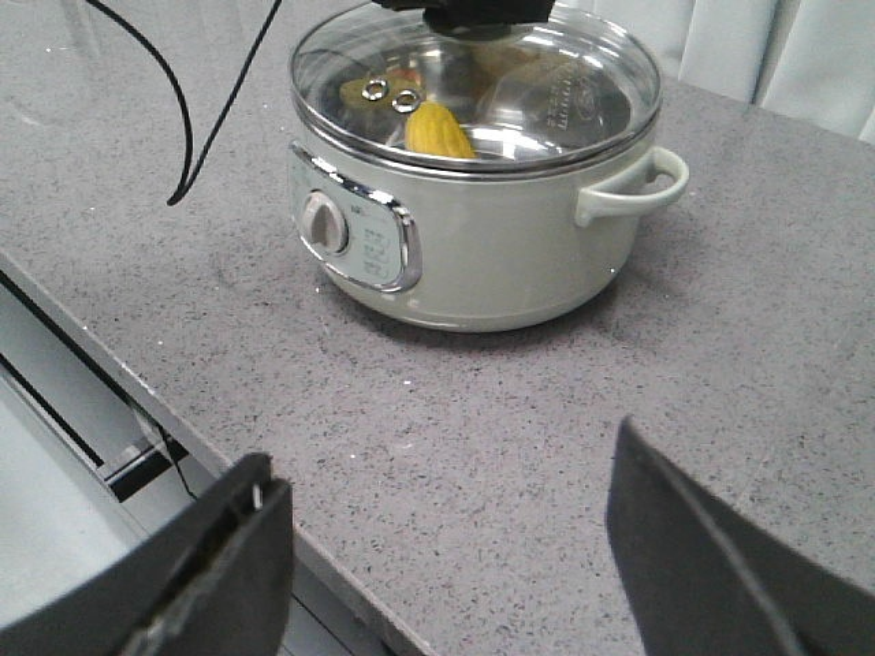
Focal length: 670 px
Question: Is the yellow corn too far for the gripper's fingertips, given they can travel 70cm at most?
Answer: No.

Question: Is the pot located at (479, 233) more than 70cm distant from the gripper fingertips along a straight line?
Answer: No.

